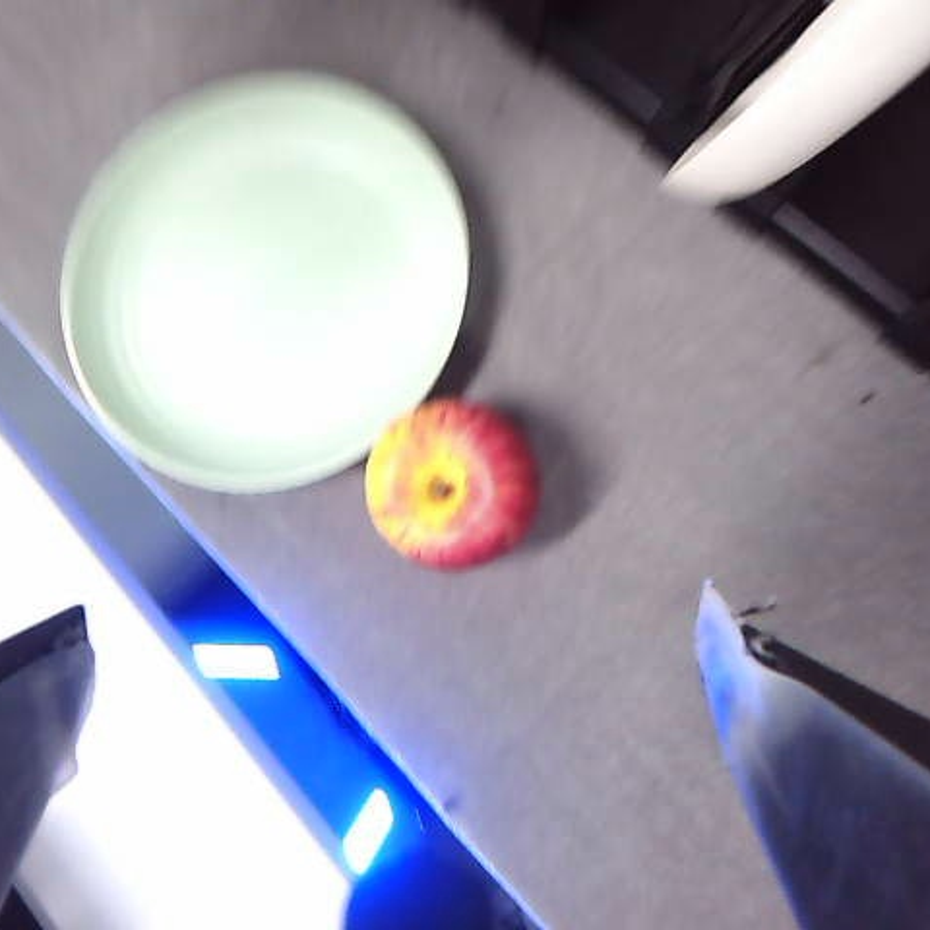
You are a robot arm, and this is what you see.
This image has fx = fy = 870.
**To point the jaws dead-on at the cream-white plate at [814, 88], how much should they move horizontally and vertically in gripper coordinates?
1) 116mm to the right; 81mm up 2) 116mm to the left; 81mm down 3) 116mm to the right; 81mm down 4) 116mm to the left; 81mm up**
1

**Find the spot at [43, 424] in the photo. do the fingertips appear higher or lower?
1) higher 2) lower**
2

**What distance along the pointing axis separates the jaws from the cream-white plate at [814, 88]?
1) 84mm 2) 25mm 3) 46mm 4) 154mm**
4

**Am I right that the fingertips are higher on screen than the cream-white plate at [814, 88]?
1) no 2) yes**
1

